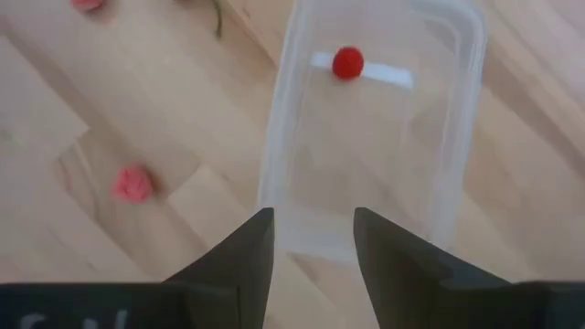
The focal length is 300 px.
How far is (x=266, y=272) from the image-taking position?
0.286 feet

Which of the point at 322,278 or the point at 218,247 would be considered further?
the point at 322,278

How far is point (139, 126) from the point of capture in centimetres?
22.9

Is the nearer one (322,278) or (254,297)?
(254,297)

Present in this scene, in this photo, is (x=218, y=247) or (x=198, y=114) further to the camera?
(x=198, y=114)

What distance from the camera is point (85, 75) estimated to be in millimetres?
227

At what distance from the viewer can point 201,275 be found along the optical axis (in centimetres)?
6.0

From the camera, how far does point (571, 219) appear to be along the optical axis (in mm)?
246

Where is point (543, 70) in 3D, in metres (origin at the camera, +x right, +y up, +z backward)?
(0.209, 0.079, -0.243)

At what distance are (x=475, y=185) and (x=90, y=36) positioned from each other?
12.88 inches

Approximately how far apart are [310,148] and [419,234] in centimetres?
11.3

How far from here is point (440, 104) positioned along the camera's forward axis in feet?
0.784

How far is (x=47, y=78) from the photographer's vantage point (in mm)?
226

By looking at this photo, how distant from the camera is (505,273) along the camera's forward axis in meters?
0.244

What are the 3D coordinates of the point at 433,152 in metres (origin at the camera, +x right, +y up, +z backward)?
(0.116, 0.012, -0.239)

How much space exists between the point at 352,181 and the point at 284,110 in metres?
0.078

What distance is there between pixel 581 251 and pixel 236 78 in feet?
1.048

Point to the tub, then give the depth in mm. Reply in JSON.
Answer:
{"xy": [366, 137], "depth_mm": 237}
